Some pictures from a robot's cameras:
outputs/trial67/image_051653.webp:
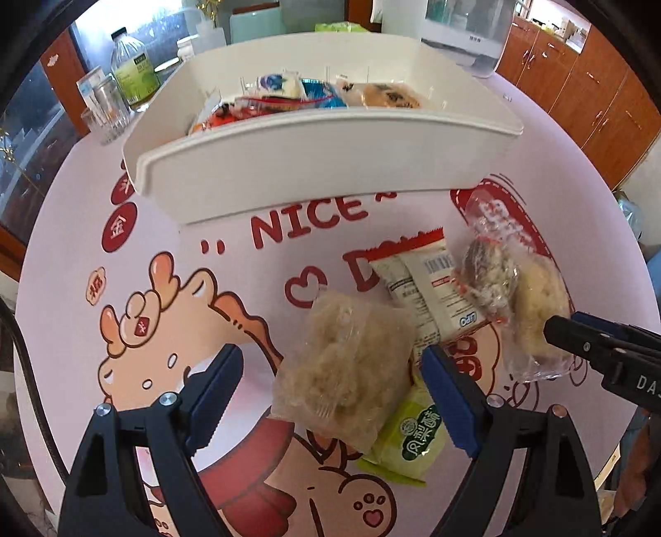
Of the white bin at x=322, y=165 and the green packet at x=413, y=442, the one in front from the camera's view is the green packet.
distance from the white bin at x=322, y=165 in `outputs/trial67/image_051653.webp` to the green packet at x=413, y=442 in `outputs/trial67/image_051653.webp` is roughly 7.2 in
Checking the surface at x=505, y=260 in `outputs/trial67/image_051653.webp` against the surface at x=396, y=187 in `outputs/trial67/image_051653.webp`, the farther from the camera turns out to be the surface at x=396, y=187 in `outputs/trial67/image_051653.webp`.
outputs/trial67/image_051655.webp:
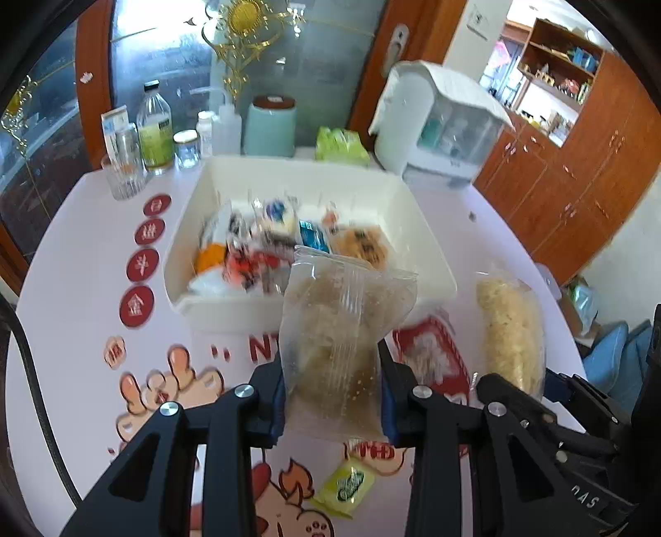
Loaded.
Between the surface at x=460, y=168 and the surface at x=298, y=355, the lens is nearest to the surface at x=298, y=355.
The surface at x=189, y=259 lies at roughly 10.5 in from the camera.
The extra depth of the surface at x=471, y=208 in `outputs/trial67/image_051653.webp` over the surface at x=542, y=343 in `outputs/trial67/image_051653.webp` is 2.9 in.
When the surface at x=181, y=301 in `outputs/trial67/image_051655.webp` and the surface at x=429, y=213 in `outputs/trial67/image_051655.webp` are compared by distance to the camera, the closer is the surface at x=181, y=301 in `outputs/trial67/image_051655.webp`.
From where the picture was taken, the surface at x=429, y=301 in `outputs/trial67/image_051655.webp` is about 10.0 in away.
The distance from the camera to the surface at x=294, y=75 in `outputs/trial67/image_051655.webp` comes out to 16.9 in.
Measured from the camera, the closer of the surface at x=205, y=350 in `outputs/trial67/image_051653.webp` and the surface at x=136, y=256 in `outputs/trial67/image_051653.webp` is the surface at x=205, y=350 in `outputs/trial67/image_051653.webp`.
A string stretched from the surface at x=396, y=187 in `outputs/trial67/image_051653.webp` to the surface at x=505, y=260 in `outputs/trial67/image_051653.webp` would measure 4.1 in.
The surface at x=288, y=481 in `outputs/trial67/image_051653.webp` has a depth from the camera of 4.8 in.
